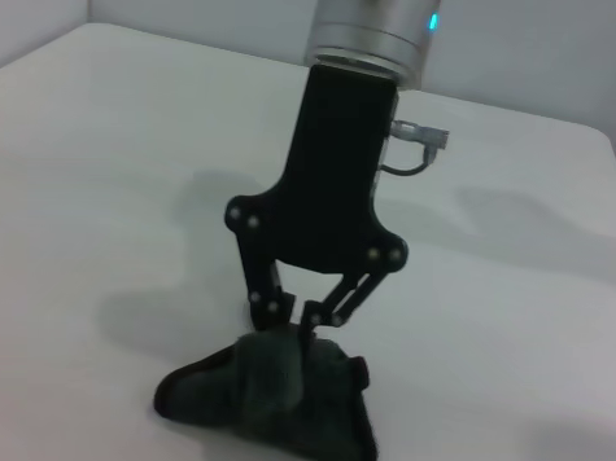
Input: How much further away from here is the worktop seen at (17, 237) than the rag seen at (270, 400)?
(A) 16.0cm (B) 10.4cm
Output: A
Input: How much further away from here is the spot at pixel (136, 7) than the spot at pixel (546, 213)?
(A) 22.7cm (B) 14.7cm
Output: A
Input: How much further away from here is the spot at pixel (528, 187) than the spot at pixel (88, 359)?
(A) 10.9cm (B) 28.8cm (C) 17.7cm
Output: B
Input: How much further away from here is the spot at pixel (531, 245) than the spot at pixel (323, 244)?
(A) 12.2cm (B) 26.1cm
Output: B
